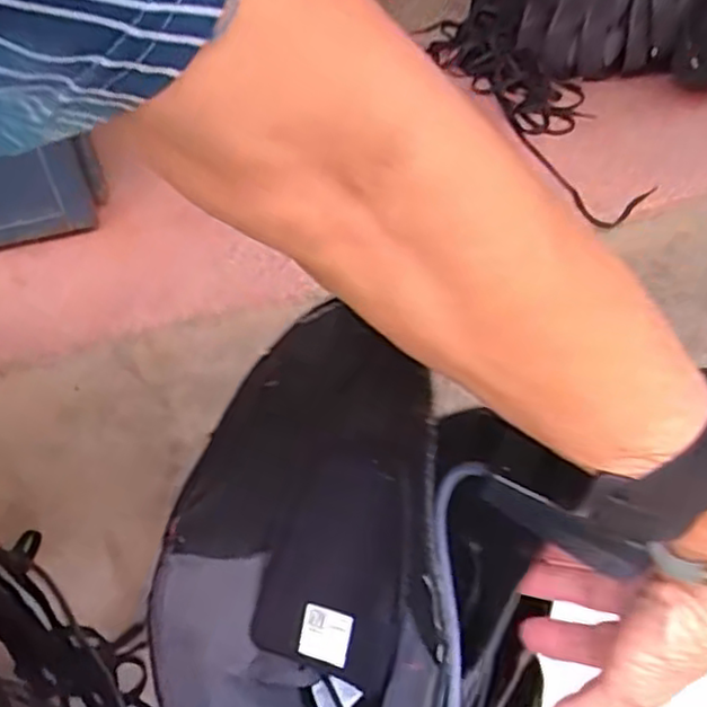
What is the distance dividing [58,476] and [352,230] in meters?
0.58

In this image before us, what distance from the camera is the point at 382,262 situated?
20.7 cm

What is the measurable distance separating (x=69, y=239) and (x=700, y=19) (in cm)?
88.6

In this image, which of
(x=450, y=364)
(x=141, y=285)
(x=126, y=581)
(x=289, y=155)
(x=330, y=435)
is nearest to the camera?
(x=289, y=155)

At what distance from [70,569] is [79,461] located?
114mm

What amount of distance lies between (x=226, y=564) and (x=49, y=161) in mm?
585

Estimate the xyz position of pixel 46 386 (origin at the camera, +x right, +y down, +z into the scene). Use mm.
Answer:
(-310, 33, 760)

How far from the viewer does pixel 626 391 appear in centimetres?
22.0

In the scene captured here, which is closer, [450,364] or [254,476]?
[450,364]

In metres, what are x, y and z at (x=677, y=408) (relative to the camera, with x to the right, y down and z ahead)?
(0.097, 0.017, 0.228)

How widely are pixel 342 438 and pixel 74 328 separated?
512mm

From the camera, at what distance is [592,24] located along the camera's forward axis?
1055 mm

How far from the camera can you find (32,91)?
0.493 ft

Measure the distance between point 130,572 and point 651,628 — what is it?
45.7cm

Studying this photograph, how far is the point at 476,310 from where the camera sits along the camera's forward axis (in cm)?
20.9

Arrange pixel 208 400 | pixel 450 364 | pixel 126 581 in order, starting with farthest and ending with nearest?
pixel 208 400 > pixel 126 581 > pixel 450 364

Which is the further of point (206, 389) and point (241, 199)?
point (206, 389)

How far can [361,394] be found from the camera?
1.257 feet

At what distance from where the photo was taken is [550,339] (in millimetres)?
210

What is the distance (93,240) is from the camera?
35.07 inches

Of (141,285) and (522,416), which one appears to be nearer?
(522,416)

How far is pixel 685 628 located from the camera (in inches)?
10.70

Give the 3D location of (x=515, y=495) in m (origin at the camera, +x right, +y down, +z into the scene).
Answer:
(0.065, 0.057, 0.303)
